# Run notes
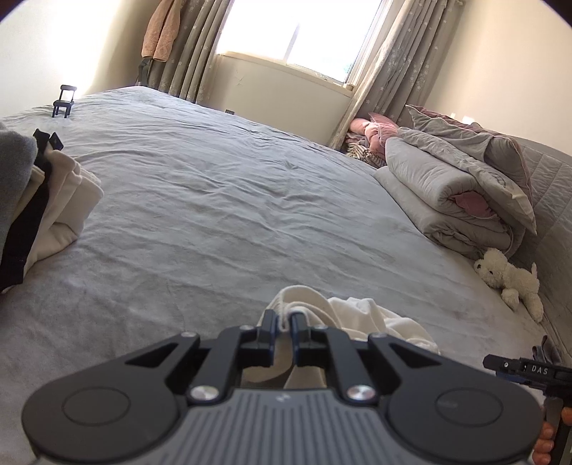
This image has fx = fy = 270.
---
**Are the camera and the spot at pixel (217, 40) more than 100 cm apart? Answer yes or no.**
Yes.

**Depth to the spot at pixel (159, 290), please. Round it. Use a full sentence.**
The camera's distance to the spot at pixel (159, 290) comes out to 25 cm.

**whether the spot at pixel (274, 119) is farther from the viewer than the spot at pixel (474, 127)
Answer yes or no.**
Yes.

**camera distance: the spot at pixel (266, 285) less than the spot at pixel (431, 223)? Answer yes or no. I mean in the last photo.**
Yes.

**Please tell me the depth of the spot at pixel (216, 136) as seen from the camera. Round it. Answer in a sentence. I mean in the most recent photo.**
The estimated depth of the spot at pixel (216, 136) from the camera is 84 cm.

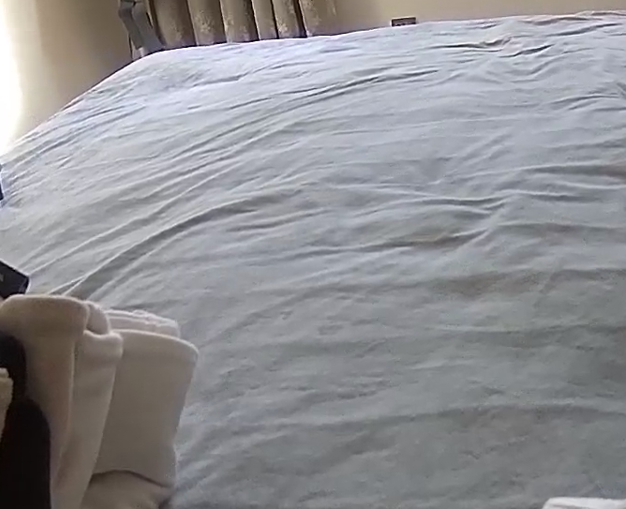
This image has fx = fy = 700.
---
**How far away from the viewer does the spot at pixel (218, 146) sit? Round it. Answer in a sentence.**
The spot at pixel (218, 146) has a depth from the camera of 81 cm.

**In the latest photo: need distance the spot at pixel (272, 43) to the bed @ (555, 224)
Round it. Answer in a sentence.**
Measured point to point, the spot at pixel (272, 43) and the bed @ (555, 224) are 125 cm apart.

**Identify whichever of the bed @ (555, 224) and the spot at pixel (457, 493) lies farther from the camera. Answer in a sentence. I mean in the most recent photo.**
Of the two, the bed @ (555, 224) and the spot at pixel (457, 493), the farther is the bed @ (555, 224).

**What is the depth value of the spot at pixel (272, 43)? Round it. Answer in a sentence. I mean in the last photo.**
Looking through the camera, the spot at pixel (272, 43) is about 157 cm away.

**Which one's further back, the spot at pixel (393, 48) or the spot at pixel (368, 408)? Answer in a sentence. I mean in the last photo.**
Looking at the spot at pixel (393, 48) and the spot at pixel (368, 408), the one further back is the spot at pixel (393, 48).

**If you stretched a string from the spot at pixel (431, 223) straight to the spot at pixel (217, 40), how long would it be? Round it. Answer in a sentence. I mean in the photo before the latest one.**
A string stretched from the spot at pixel (431, 223) to the spot at pixel (217, 40) would measure 226 cm.

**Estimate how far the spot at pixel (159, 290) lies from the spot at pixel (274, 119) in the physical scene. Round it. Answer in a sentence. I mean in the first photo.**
Measured in 3D, the distance from the spot at pixel (274, 119) to the spot at pixel (159, 290) is 240 cm.

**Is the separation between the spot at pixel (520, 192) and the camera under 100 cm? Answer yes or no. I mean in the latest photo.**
Yes.

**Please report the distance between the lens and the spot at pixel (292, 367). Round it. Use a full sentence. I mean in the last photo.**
The camera's distance to the spot at pixel (292, 367) comes out to 36 cm.

